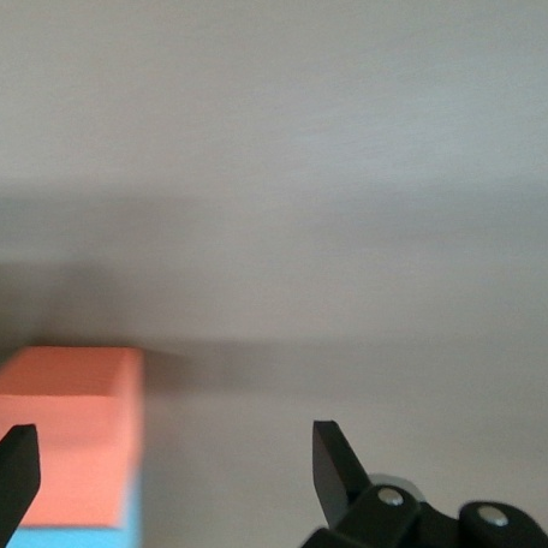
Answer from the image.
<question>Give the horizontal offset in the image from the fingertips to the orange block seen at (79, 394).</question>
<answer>4.1cm to the left</answer>
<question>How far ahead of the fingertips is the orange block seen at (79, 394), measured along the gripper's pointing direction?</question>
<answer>around 2.7cm</answer>
